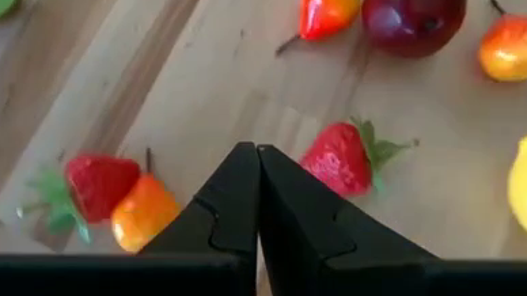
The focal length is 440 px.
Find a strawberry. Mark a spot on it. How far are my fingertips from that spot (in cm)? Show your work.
Where the fingertips would meet: at (251, 168), depth ≈ 11.0 cm
Strawberry: at (345, 158), depth ≈ 18.5 cm
Forward = object depth - fingertip depth = 18.5 - 11.0 = 7.5 cm
Right of the fingertips ≈ 4.7 cm
Down from the fingertips ≈ 0.9 cm
Total distance = √(forward² + right² + down²) = √(7.5² + 4.7² + 0.9²) = 8.9 cm
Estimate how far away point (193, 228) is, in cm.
6.4
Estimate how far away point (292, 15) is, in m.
0.243
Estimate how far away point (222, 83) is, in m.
0.232
